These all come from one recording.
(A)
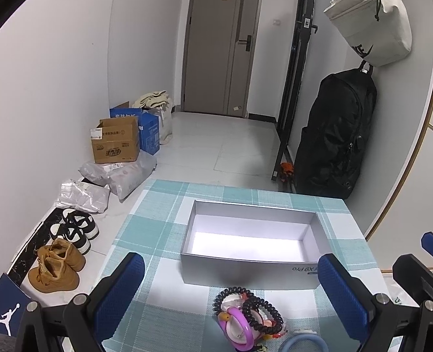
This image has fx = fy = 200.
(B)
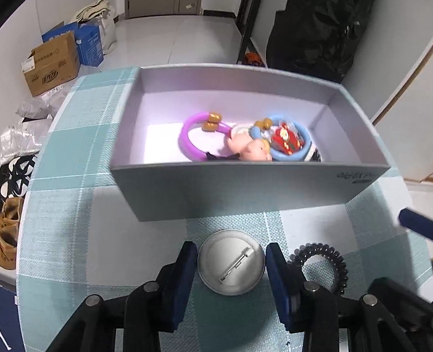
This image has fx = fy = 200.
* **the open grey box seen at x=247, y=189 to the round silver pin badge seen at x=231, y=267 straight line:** 4.5 cm
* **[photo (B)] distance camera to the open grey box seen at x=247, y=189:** 10.5 cm
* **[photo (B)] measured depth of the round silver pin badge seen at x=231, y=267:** 10.5 cm
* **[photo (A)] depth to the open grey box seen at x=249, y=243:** 28.3 cm
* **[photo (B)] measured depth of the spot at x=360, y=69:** 35.2 cm
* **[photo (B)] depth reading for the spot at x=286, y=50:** 41.9 cm
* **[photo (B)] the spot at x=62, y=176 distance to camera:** 13.5 cm
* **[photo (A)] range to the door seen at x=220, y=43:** 201.6 cm
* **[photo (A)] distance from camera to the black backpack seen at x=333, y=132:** 46.4 cm
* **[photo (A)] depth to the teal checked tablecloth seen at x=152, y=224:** 30.3 cm
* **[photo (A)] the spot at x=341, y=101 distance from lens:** 42.9 cm
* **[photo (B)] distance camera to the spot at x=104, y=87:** 20.3 cm
